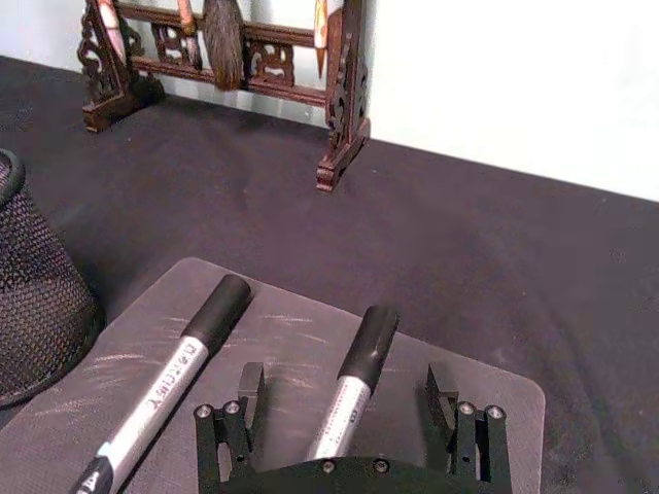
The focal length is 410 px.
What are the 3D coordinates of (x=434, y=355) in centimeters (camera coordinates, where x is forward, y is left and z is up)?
(22.0, -5.8, -5.9)

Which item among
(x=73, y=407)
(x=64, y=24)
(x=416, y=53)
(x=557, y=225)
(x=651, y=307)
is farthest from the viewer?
(x=64, y=24)

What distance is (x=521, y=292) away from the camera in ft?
0.829

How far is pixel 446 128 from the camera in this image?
1.183ft

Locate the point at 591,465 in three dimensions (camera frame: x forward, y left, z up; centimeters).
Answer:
(18.0, -11.9, -9.8)

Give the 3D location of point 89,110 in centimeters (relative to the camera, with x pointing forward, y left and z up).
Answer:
(38.8, 23.0, 13.2)

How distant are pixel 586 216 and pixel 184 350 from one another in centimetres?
29.9

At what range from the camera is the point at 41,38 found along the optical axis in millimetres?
515

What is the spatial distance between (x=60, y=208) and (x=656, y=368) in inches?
16.04

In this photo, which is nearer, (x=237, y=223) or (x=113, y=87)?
(x=237, y=223)

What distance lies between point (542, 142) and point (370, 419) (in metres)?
0.270

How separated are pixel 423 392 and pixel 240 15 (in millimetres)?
294

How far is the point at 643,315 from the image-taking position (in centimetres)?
24.0

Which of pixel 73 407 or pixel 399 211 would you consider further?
pixel 399 211

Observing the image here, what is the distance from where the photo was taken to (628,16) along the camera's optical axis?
264mm

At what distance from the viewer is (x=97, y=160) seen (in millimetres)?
364

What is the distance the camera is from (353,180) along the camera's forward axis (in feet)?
1.124

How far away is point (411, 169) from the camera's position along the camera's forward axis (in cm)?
35.7

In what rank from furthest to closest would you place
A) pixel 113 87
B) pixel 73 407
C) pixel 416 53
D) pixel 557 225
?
1. pixel 113 87
2. pixel 416 53
3. pixel 557 225
4. pixel 73 407

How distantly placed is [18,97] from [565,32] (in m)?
0.551

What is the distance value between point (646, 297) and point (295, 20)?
34.5cm

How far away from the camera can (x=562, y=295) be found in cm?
25.1

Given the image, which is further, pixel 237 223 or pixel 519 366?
pixel 237 223
